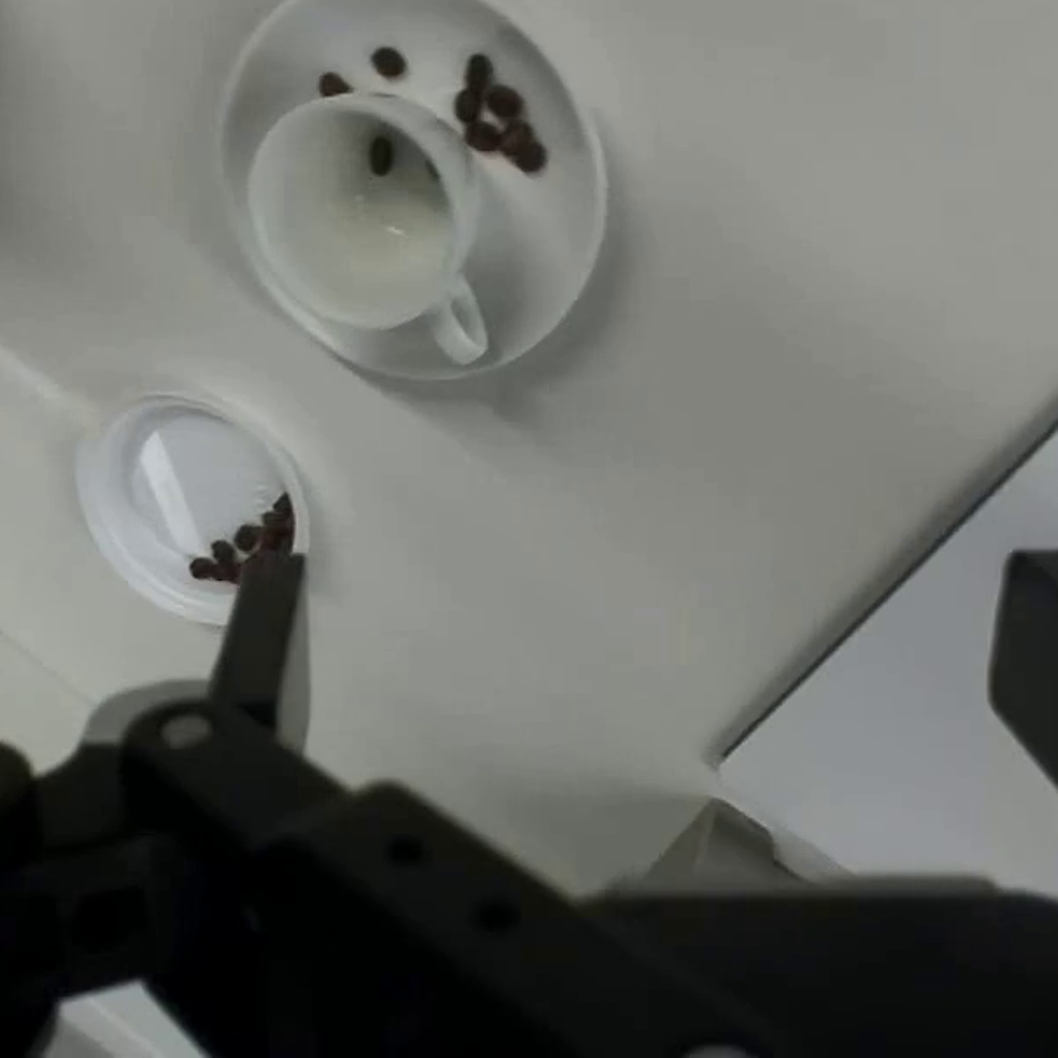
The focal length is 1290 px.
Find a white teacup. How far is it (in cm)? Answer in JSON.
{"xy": [365, 235], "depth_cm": 40.1}
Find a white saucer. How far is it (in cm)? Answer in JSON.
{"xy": [374, 7], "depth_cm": 36.8}
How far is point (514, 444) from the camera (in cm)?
42.2
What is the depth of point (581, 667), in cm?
45.0
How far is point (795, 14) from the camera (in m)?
0.34
